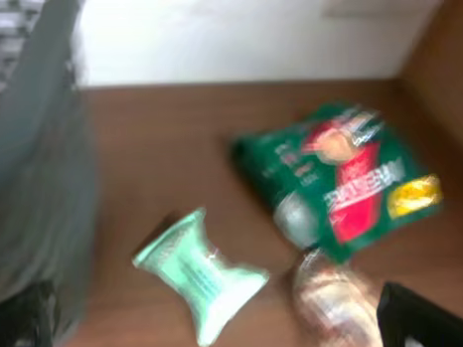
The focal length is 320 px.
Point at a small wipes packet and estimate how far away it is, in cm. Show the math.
Pixel: (216, 286)
Endpoints: (160, 236), (236, 312)
Span in the image = sqrt((236 - 160)**2 + (312 - 236)**2) = 107 px
Physical span ~ 11.7 cm
Distance from the camera = focal length * physical span / span in the image = 320 * 11.7 / 107 = 35.0 cm
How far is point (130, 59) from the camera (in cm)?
56.3
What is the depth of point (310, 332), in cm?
34.7
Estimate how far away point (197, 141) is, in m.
0.516
